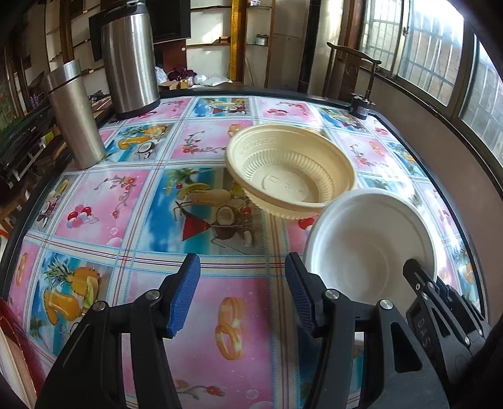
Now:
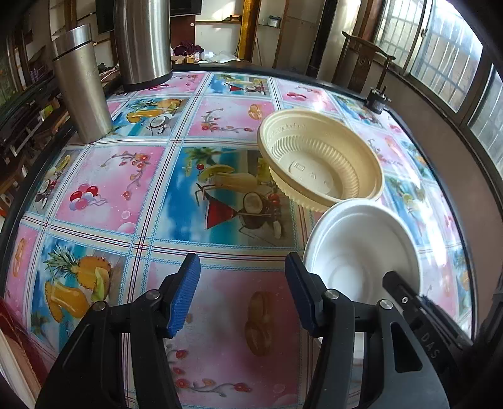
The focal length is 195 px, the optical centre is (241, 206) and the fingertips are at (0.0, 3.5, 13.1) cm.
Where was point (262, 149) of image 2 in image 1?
[229, 165]
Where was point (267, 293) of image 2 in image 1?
[236, 299]
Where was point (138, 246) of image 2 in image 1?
[123, 257]
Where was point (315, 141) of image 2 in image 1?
[290, 153]
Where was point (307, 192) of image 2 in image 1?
[277, 201]
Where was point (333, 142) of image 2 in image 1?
[307, 152]
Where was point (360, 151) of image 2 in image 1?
[333, 157]
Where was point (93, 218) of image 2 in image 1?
[87, 234]
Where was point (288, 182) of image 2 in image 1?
[256, 194]
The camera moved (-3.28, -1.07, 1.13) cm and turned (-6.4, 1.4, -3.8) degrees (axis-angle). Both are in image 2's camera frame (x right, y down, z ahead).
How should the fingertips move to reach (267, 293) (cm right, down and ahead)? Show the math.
Same point in image 1: (236, 299)
Lens distortion: small
Without the rotation = (236, 299) rotated by (6.4, -1.4, 3.8) degrees = (226, 273)
Parallax in x = 226 − 267 = -41 px
Pixels from centre = 226 − 241 = -15 px
Depth = (focal length × move right − pixels from centre × move ahead) ÷ parallax = (195 × (-3.28) − (-15) × 1.13) ÷ (-41) = (-639.6 − (-16.95)) ÷ (-41) = -622.65 ÷ (-41) = 15.2 cm
Right of the camera ≈ 2.2 cm
Down from the camera ≈ 7.4 cm
From the fingertips = (right, down, depth) − fingertips = (2.2, 7.4, 15.2) − (0.0, 3.5, 13.1) = (2.2, 3.9, 2.1) cm
If I closed now, would that point be between the fingertips? no
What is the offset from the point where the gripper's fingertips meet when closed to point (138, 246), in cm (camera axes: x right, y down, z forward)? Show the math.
Same point in image 1: (123, 257)
Lens distortion: too large to triangulate
Depth ≈ 15.5 cm
Right of the camera ≈ -9.3 cm
Down from the camera ≈ 3.6 cm
From the fingertips = (right, down, depth) − fingertips = (-9.3, 3.6, 15.5) − (0.0, 3.5, 13.1) = (-9.3, 0.1, 2.4) cm
If I closed now, would that point be between the fingertips? no
